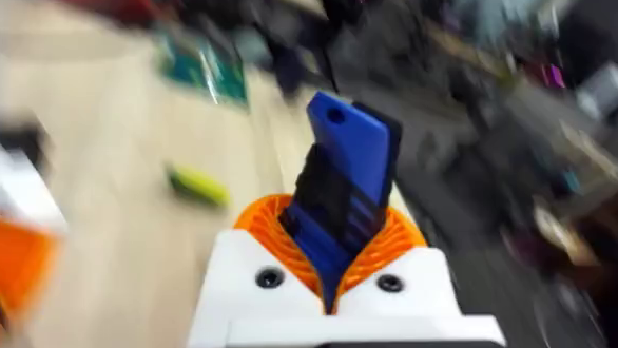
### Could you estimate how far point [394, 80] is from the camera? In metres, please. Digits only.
4.26

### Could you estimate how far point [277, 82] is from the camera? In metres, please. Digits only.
0.91

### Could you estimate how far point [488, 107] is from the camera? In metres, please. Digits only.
4.33

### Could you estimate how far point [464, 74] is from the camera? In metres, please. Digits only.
4.35

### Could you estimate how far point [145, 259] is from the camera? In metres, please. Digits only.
0.43

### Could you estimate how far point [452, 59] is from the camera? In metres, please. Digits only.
4.30

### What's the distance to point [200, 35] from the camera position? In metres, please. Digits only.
0.92

